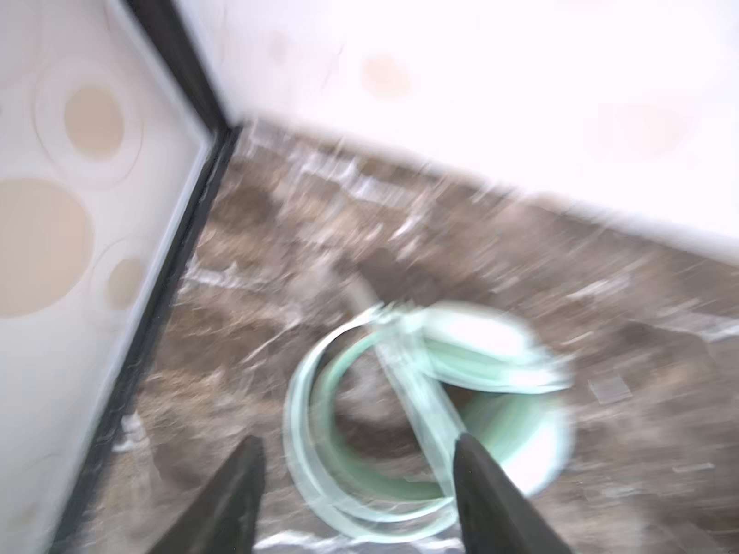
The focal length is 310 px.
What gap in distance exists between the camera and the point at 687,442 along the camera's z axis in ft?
1.083

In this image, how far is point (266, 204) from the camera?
0.353m

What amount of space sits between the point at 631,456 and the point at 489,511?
0.370 metres

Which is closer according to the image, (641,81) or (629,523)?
(641,81)

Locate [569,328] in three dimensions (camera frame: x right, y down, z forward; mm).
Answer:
(217, 53, 347)

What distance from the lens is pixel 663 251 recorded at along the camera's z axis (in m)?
0.376

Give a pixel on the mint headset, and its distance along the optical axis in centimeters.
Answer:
(493,365), 23.9 centimeters

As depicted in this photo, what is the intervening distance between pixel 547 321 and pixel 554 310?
15 millimetres

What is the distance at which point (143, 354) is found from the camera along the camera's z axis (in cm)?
32.5

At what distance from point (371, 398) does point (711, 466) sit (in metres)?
0.350

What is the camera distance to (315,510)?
290 millimetres

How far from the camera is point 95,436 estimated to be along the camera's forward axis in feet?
1.076

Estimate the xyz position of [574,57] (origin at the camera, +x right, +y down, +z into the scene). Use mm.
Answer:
(159, -160, 247)

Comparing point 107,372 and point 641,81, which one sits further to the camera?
point 107,372

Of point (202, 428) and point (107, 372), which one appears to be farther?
point (107, 372)

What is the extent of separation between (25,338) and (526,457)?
399mm

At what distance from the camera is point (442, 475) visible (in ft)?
0.963

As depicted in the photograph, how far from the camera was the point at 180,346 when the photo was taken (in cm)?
31.2
